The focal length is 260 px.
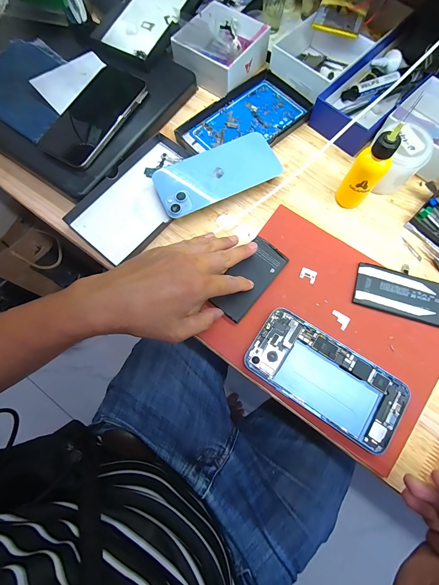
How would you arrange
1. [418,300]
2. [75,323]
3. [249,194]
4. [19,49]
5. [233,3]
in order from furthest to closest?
[233,3], [19,49], [249,194], [418,300], [75,323]

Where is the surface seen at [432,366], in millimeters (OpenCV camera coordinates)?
(227, 79, 282)

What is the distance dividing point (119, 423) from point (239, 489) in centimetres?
21.4

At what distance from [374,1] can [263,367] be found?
0.503 m

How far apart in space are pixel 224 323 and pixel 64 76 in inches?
16.42

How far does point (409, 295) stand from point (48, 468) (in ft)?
1.476

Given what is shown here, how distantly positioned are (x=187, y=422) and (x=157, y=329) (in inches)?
10.65

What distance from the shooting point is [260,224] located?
1.120 ft

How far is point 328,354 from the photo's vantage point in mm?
279

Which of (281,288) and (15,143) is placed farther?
(15,143)

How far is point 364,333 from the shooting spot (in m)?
0.291

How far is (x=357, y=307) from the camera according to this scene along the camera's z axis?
0.299 metres

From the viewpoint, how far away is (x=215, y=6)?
0.389 m

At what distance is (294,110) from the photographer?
378 millimetres

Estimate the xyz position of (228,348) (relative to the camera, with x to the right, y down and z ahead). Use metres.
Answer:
(0.010, 0.061, 0.292)

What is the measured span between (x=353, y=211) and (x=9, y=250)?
30.99 inches

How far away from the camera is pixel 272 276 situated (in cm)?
30.7

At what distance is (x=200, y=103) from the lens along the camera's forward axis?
1.326 feet

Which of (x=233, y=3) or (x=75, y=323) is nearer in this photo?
(x=75, y=323)

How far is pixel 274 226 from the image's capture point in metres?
0.328

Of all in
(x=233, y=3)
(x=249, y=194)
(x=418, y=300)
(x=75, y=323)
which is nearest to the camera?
(x=75, y=323)

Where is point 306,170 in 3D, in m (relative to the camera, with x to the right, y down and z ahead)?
(0.117, -0.164, 0.357)
